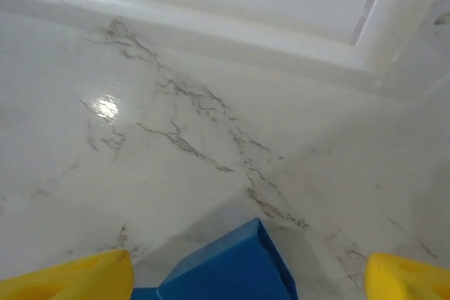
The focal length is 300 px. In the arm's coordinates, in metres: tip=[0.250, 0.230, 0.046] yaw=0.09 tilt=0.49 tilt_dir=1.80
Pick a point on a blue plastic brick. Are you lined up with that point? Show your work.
Blue plastic brick: pixel (232, 287)
Where the gripper would land: (250, 262)
Gap right in the picture ≈ -0.006 m
Gap up in the picture ≈ -0.009 m
Picture right, in the arm's axes = (cos(yaw), sin(yaw)) = (cos(0.09), sin(0.09)) = (0.996, 0.090)
Picture up, in the arm's axes = (-sin(yaw), cos(yaw)) = (-0.090, 0.996)
Move = gap right · picture right + gap up · picture up = -0.006 · (0.996, 0.090) + (-0.009) · (-0.090, 0.996) = (-0.005, -0.010) m
New position = tip + move = (0.250, 0.230) + (-0.005, -0.010) = (0.245, 0.220) m
Distance to move = √((-0.005)² + (-0.010)²) = 0.011 m
Lined up (within 0.02 m)? 0.011 < 0.02, so yes
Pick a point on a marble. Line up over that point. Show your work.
Marble: pixel (144, 148)
Where the gripper would land: (250, 262)
Gap right in the picture ≈ -0.049 m
Gap up in the picture ≈ 0.040 m
Picture right, in the arm's axes = (cos(yaw), sin(yaw)) = (cos(0.09), sin(0.09)) = (0.996, 0.090)
Picture up, in the arm's axes = (-sin(yaw), cos(yaw)) = (-0.090, 0.996)
Move = gap right · picture right + gap up · picture up = -0.049 · (0.996, 0.090) + 0.040 · (-0.090, 0.996) = (-0.052, 0.035) m
New position = tip + move = (0.250, 0.230) + (-0.052, 0.035) = (0.198, 0.265) m
Distance to move = √((-0.052)² + 0.035²) = 0.063 m
Already lined up (within 0.02 m)? 0.063 ≥ 0.02, so no
